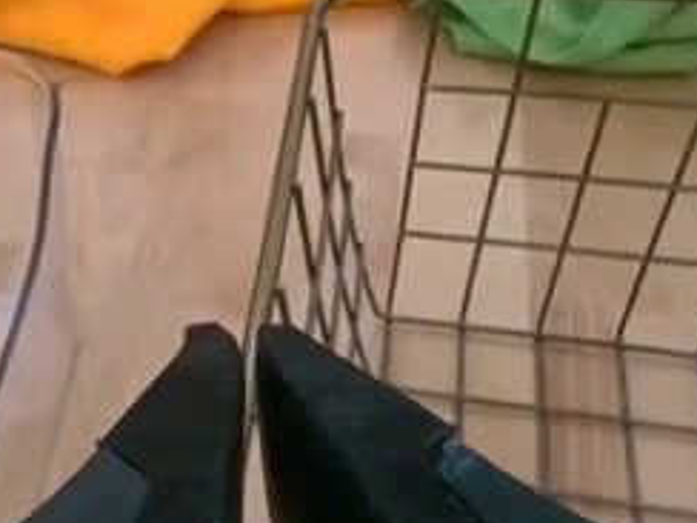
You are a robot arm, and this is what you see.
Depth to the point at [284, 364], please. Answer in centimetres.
Estimated at 9.4 cm.

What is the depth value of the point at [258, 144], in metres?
That's 0.389 m.

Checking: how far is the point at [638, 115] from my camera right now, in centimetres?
Approximately 41.4 cm.

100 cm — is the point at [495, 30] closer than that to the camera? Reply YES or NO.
YES

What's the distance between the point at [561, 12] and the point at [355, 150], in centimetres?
About 10.8 cm apart.

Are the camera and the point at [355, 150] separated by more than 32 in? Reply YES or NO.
NO

